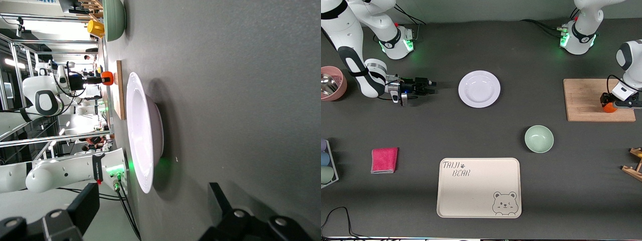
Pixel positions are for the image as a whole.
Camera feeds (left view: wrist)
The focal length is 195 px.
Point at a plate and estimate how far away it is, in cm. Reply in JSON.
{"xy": [143, 133], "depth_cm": 40.8}
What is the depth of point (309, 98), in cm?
9.6
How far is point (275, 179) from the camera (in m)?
0.12
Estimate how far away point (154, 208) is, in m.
0.44
